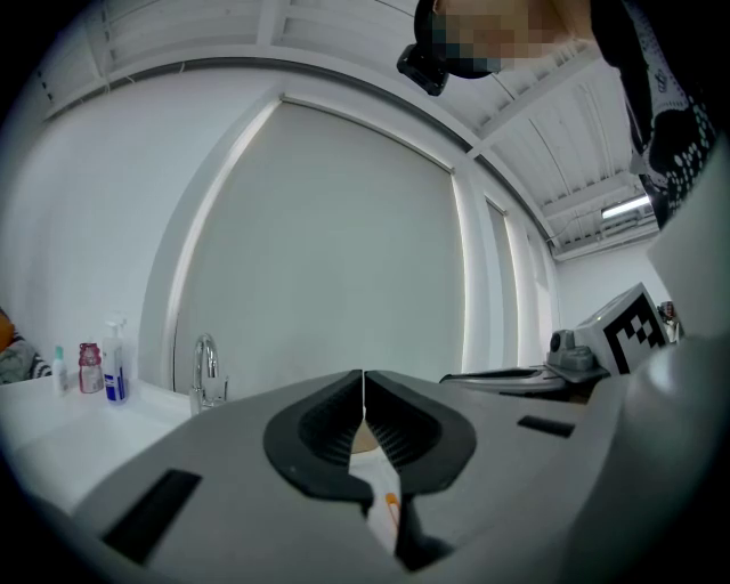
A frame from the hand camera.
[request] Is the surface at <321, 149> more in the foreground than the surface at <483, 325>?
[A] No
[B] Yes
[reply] B
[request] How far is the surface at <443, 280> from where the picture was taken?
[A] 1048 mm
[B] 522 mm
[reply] A
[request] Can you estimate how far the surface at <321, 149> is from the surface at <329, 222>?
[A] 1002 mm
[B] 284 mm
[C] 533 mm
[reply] C
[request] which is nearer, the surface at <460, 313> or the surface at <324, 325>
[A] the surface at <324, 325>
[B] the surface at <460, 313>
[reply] A
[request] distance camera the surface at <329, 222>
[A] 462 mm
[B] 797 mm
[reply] B
